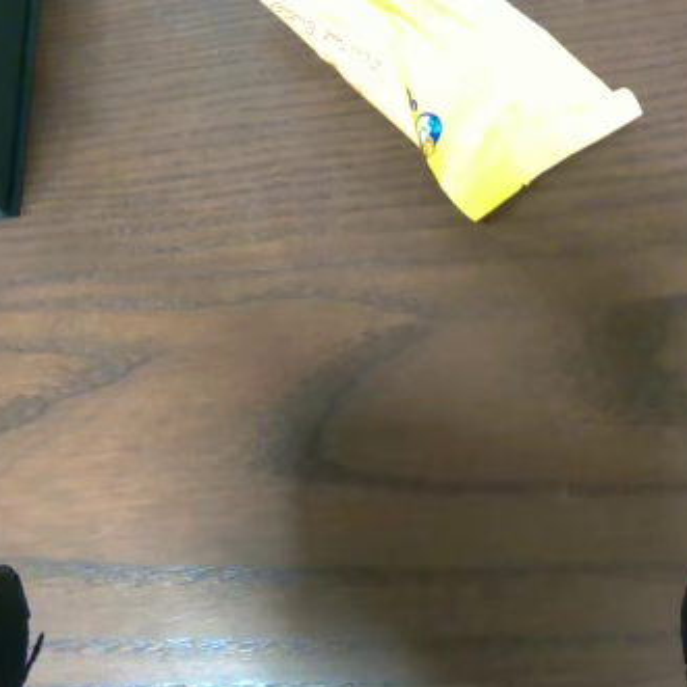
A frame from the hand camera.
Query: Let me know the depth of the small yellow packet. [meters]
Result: 0.190
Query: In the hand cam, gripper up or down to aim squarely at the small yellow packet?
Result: up
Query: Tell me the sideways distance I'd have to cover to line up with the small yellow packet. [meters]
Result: right 0.031
